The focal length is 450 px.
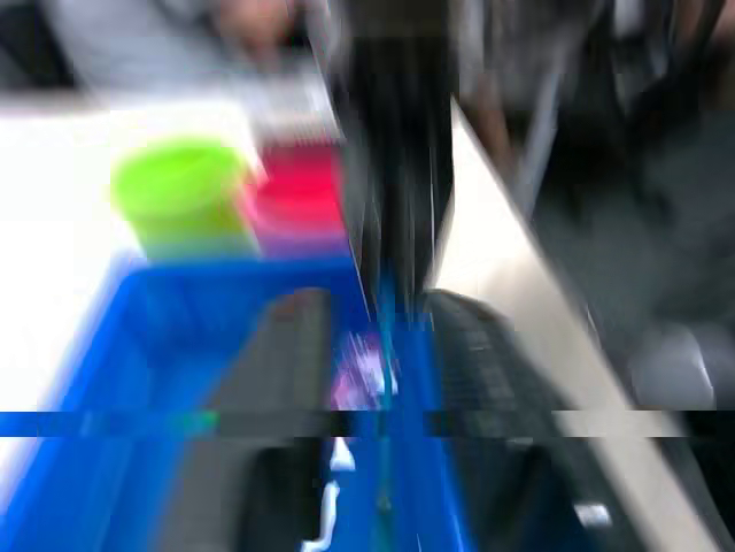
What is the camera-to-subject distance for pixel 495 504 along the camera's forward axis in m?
0.067

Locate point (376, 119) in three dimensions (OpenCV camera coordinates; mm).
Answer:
(3, -49, 141)

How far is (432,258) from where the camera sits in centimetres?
13.5

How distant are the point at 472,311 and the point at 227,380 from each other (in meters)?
0.044

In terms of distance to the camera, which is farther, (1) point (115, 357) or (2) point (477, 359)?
(1) point (115, 357)

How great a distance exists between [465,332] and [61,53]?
108.8 centimetres

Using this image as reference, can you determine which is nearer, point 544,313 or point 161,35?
point 544,313

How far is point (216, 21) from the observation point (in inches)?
33.69

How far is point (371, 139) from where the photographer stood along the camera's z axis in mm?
141

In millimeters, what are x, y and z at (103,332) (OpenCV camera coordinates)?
(-144, 31, 248)

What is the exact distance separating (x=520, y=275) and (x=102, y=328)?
306 millimetres

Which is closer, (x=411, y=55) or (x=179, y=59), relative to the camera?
(x=411, y=55)

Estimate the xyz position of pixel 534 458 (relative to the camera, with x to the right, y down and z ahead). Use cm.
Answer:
(2.3, 2.4, 6.0)

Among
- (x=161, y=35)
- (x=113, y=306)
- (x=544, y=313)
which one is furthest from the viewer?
(x=161, y=35)

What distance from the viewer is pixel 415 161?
0.140 m

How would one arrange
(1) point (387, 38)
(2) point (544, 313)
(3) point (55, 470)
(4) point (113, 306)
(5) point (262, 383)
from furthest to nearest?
(2) point (544, 313) > (4) point (113, 306) > (3) point (55, 470) > (1) point (387, 38) > (5) point (262, 383)

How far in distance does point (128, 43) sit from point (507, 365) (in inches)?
40.71

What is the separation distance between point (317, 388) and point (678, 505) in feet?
0.881

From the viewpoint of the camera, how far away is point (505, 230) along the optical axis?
1.406 feet

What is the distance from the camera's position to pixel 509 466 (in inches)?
2.44

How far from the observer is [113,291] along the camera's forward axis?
0.872 feet

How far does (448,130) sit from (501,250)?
11.10 inches

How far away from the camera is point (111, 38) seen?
857 millimetres
